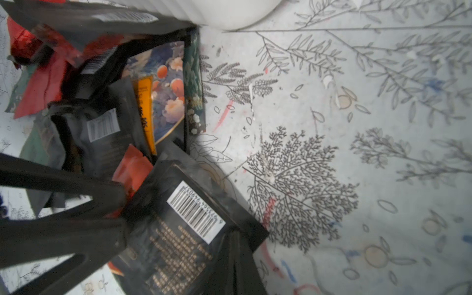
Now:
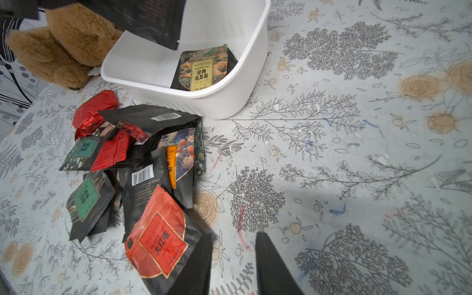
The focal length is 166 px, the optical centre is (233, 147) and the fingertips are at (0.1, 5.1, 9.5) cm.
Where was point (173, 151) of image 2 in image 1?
[146, 88]
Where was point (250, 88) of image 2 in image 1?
out of view
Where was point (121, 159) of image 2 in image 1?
[54, 98]
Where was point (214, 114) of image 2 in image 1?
[222, 19]
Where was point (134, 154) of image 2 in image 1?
[77, 91]
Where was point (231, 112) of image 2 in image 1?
[255, 15]
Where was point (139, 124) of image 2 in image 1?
[64, 24]
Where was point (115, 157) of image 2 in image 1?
[47, 94]
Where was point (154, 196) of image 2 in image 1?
[126, 162]
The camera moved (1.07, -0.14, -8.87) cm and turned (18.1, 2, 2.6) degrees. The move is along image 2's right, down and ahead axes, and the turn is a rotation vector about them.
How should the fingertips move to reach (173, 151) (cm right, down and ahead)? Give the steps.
Same point in image 1: (146, 88)
Lens distortion: small
Corrected for the turn = (146, 88) rotated by (-18.1, -2, -2.6) degrees = (142, 146)
Parallax in x = 142 − 173 = -31 px
Pixels from centre = 142 − 233 = -91 px
Depth = (focal length × move right − pixels from centre × move ahead) / parallax = (166 × 1.07 − (-91) × (-8.87)) / (-31) = (177.62 − 807.17) / (-31) = -629.55 / (-31) = 20.3 cm
Right of the camera = (x − centre x) × depth / focal length = (173 − 233) × 20.3 / 166 = -7.3 cm
Down from the camera = (y − centre y) × depth / focal length = (151 − 147) × 20.3 / 166 = 0.5 cm
Offset = (right, down, depth) − fingertips = (-7.3, 0.5, 20.3) − (0.1, 5.1, 9.5) = (-7.4, -4.6, 10.8) cm
Is that point where the fingertips would close? no
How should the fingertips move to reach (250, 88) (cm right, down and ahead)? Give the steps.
Same point in image 1: out of view, so can't triangulate
Depth by eye ≈ 20.4 cm
Right of the camera ≈ 2.1 cm
Down from the camera ≈ -6.8 cm
Offset = (right, down, depth) − fingertips = (2.1, -6.8, 20.4) − (0.1, 5.1, 9.5) = (2.0, -11.9, 10.9) cm
Is that point where the fingertips would close? no
